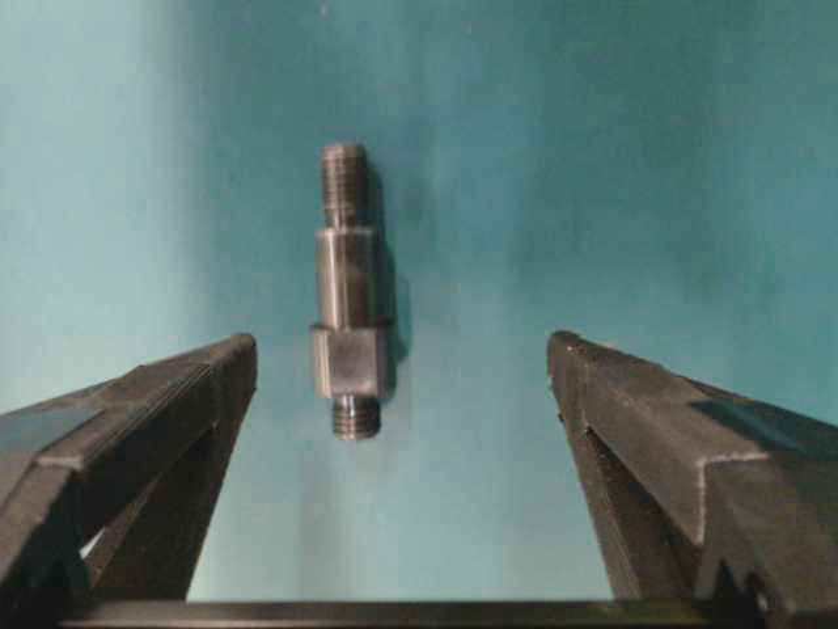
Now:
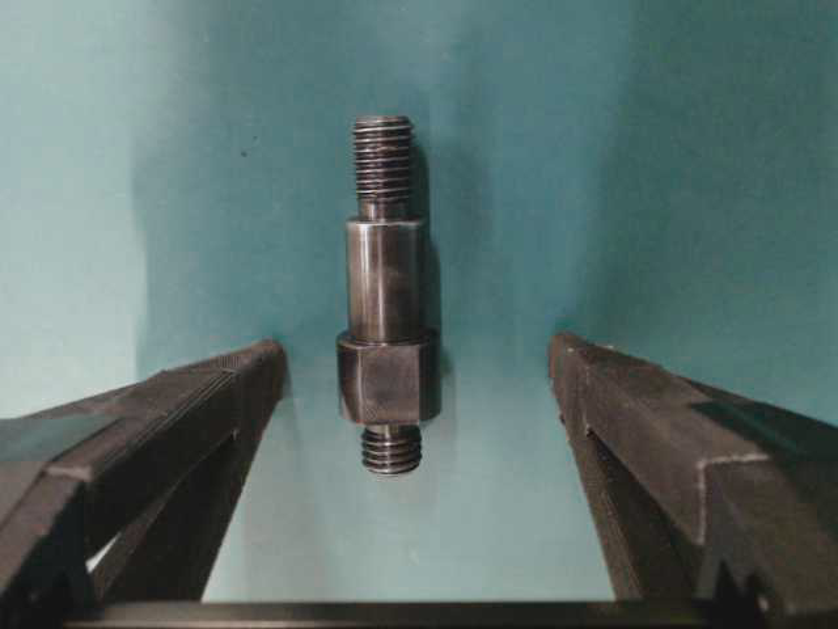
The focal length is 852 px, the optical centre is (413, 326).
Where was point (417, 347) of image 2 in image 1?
[373, 332]
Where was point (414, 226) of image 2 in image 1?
[370, 233]
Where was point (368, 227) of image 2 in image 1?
[333, 235]
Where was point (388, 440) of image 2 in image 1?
[352, 411]
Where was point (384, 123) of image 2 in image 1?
[344, 152]
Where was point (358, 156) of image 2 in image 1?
[324, 178]
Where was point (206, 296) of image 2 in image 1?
[200, 294]
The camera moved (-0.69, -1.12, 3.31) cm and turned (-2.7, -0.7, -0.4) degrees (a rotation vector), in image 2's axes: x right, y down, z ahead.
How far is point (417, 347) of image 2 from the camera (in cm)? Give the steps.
Match in image 1: (373, 332)
Lens distortion: small
Without the rotation = (373, 332) rotated by (2.7, 0.7, 0.4) degrees = (384, 292)
Parallax in y = 292 - 347 = -55 px
Pixels from centre = 292 - 326 = -34 px
Depth = (focal length × move down - pixels from centre × move ahead) / parallax = (852 × (-1.12) - (-34) × 3.31) / (-55) = (-954.24 - (-112.54)) / (-55) = -841.7 / (-55) = 15.3 cm
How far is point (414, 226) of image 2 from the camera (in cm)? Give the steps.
Match in image 1: (370, 233)
Lens distortion: small
Without the rotation = (370, 233) rotated by (2.7, 0.7, 0.4) degrees = (381, 192)
Parallax in y = 192 - 226 = -34 px
Pixels from centre = 192 - 326 = -134 px
Depth = (focal length × move down - pixels from centre × move ahead) / parallax = (852 × (-1.12) - (-134) × 3.31) / (-34) = (-954.24 - (-443.54)) / (-34) = -510.7 / (-34) = 15.0 cm
